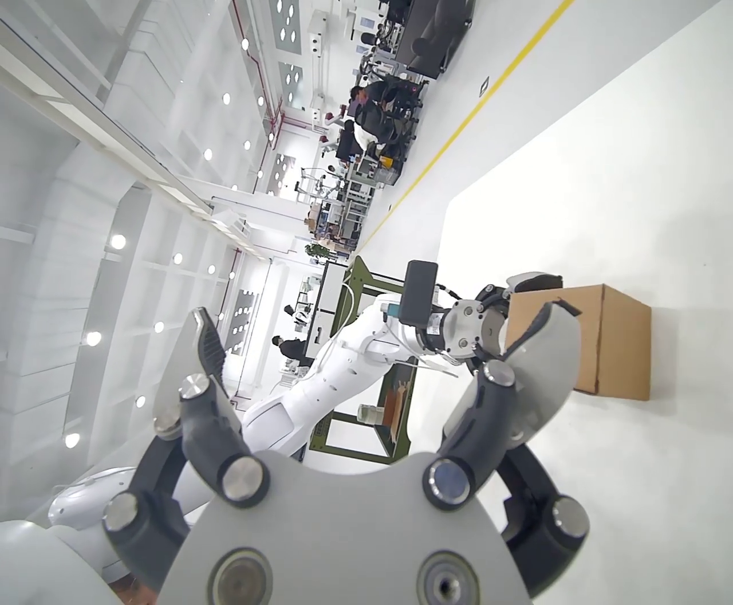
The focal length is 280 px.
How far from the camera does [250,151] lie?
6.287 m

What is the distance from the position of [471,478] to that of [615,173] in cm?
37.4

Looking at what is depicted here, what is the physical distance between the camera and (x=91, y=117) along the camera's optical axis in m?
2.896

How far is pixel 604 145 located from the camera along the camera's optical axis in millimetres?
292

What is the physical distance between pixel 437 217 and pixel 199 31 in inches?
200.90

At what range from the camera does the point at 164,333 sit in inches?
202.75

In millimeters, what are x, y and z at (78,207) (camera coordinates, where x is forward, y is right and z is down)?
(3427, -3788, -1095)

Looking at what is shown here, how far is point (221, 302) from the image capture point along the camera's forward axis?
6718mm

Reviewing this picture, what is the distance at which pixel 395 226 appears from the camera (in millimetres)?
3548

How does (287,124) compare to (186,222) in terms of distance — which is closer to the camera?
(186,222)

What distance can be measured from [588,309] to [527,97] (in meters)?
1.811

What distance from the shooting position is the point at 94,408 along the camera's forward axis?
12.290 feet

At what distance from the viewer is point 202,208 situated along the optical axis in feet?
16.238

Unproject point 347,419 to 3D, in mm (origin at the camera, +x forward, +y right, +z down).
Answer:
(1249, -54, 602)

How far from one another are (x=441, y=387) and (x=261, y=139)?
7.391 metres

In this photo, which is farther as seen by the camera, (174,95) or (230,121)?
(230,121)
